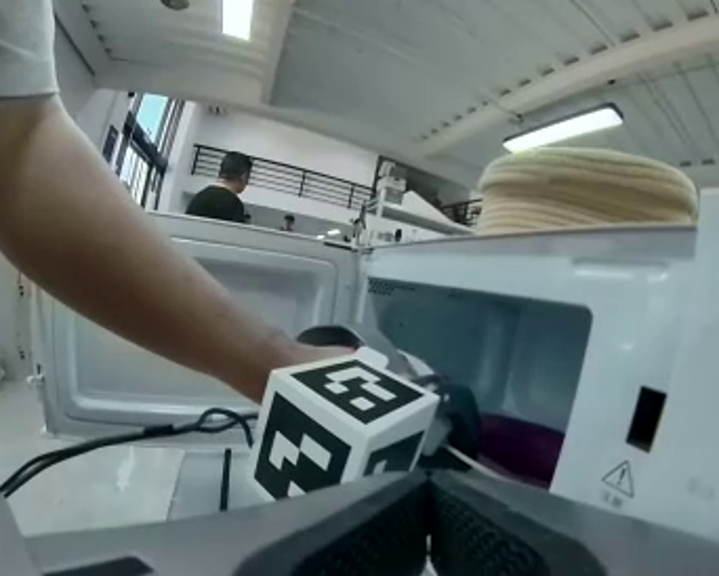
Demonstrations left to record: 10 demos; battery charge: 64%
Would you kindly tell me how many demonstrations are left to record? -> There are 10 demos left to record.
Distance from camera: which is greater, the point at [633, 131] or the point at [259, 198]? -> point at [259, 198]
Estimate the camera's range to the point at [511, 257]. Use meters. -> 0.15
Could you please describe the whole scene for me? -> A person's bare arm reaches across a white, microwave-like appliance with its door open, and a cube with black-and-white square markers is by the hand. Dark gripper jaws show along the bottom edge, and a round, cream-coloured ridged object rests on top of the appliance. Behind it is a bright indoor space with ceiling lights, a railing and a person with dark hair.
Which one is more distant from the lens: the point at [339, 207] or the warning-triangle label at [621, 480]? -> point at [339, 207]
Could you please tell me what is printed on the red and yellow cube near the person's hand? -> The cube is actually black and white, and it is printed with blocky square marker patterns.
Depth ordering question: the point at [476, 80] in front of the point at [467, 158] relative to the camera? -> yep
